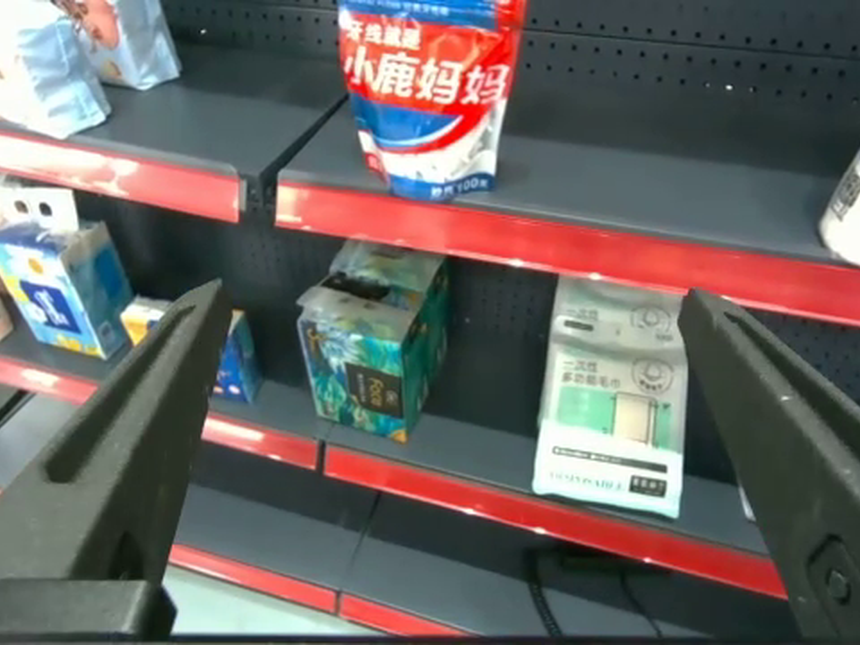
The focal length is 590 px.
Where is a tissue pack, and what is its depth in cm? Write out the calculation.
Pixel: (60, 266)
Edges: (39, 224), (105, 357)
Size in pixels = √((105 − 39)² + (357 − 224)²) = 148 px
Actual size ≈ 19.7 cm
Depth = focal length × actual size / size in pixels = 590 × 19.7 / 148 = 78.5 cm
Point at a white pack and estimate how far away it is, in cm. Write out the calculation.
Pixel: (613, 409)
Edges: (543, 387), (685, 406)
Size in pixels = √((685 − 543)² + (406 − 387)²) = 143 px
Actual size ≈ 17.0 cm
Depth = focal length × actual size / size in pixels = 590 × 17.0 / 143 = 70.1 cm
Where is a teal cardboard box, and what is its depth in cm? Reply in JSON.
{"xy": [373, 319], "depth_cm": 65.6}
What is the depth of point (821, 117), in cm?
59.6
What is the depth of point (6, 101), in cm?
53.7
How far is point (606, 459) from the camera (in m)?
0.695
